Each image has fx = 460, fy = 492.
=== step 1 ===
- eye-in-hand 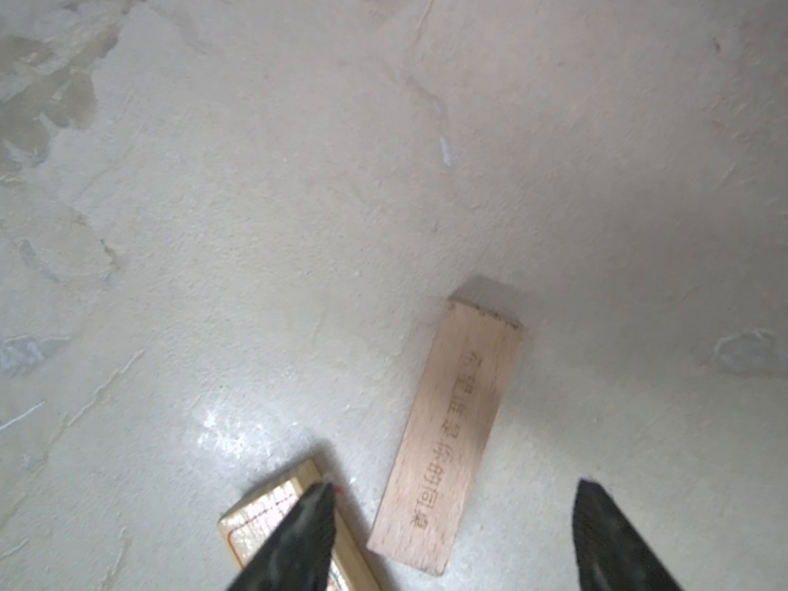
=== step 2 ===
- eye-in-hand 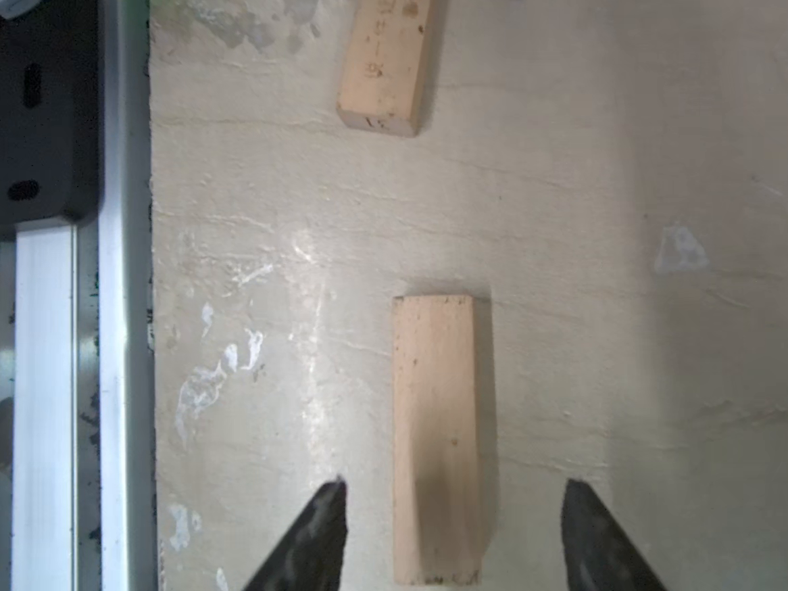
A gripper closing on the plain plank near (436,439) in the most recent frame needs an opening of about 0.024 m.
